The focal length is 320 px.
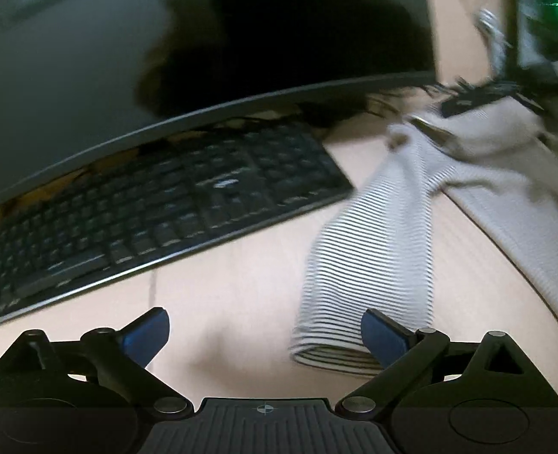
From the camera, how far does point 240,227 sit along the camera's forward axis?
30.8 cm

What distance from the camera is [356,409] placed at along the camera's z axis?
0.06 metres

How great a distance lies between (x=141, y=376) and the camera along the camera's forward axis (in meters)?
0.07

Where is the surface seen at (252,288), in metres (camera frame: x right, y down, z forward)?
(-0.023, 0.053, 0.274)

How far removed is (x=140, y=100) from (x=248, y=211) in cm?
16.4

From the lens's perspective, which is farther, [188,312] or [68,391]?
[188,312]

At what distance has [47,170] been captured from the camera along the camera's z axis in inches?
11.87

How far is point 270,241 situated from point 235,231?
0.04 metres

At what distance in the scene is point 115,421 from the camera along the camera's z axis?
0.05 m

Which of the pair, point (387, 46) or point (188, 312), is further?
point (387, 46)

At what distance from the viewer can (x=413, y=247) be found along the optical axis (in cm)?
23.3

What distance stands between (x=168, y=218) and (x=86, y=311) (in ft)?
0.42

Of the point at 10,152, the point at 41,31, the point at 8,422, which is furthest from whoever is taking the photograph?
the point at 10,152

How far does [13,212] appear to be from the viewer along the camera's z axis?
12.45 inches

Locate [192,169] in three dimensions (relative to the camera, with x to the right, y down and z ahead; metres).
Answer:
(-0.095, -0.065, 0.344)

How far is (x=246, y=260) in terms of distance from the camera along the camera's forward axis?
300 millimetres

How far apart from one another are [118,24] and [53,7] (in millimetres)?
81

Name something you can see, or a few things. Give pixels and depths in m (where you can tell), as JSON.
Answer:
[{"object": "pale wooden table", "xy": [219, 294], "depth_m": 0.274}, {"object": "black keyboard", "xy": [160, 216], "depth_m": 0.311}, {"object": "striped shirt", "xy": [382, 251]}, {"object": "dark monitor", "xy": [135, 58], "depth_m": 0.271}]
